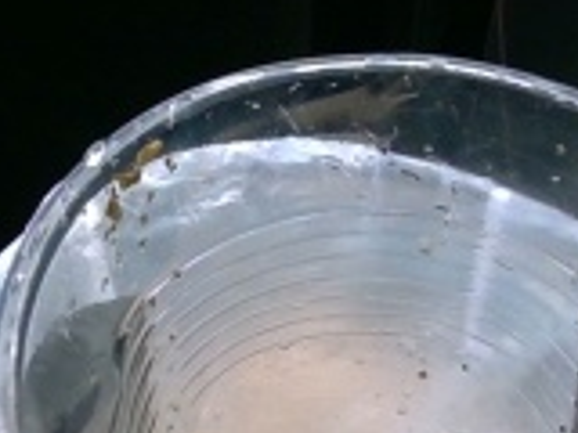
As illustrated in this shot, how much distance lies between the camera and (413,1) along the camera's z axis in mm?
1513

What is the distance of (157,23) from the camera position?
1335mm

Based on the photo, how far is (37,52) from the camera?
1232mm

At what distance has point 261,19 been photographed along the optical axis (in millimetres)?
1468

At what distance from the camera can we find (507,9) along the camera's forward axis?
4.892 feet

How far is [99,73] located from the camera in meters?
1.310

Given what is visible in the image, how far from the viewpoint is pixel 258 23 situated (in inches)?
57.61

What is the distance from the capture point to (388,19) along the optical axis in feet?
5.222

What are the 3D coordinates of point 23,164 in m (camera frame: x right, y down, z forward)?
(-0.431, -0.082, 1.293)

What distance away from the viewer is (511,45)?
60.21 inches
